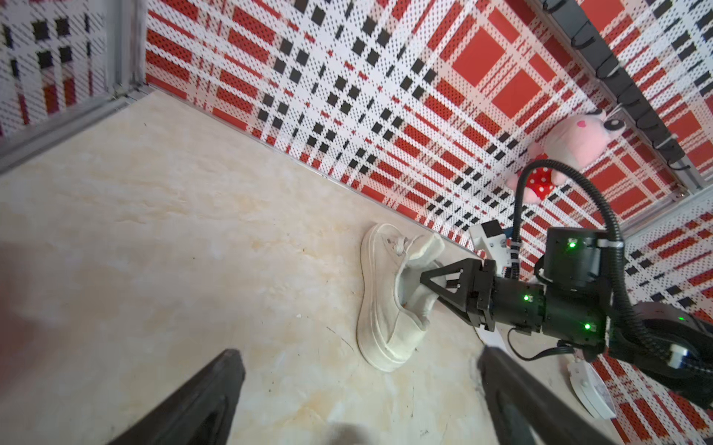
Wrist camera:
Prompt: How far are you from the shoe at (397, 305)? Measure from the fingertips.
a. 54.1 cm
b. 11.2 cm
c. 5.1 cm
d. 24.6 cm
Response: d

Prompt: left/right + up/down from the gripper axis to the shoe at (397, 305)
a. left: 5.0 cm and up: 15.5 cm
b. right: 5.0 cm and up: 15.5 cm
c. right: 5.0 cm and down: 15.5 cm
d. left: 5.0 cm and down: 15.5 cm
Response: c

